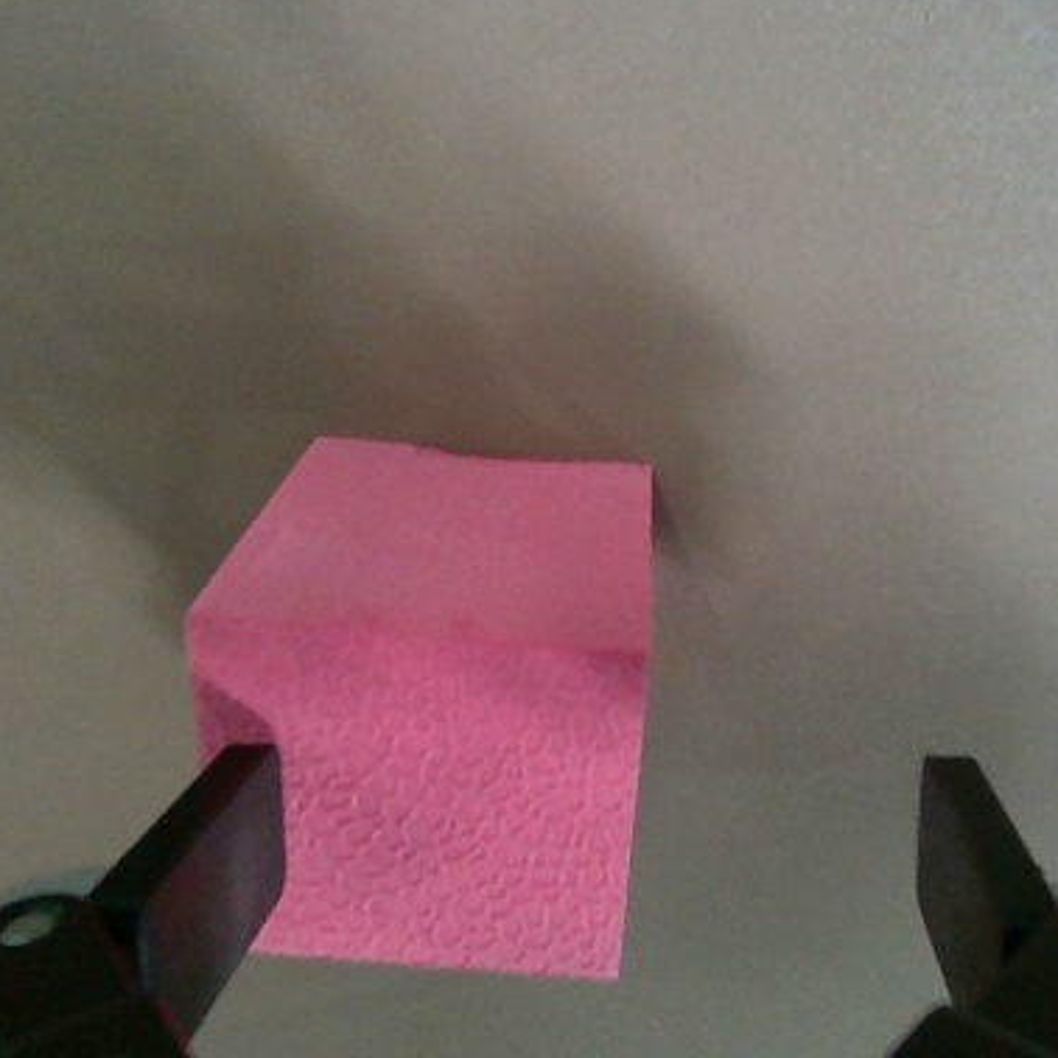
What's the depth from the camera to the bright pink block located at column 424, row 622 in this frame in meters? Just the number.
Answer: 0.139
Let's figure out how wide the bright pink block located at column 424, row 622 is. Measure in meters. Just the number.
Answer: 0.058
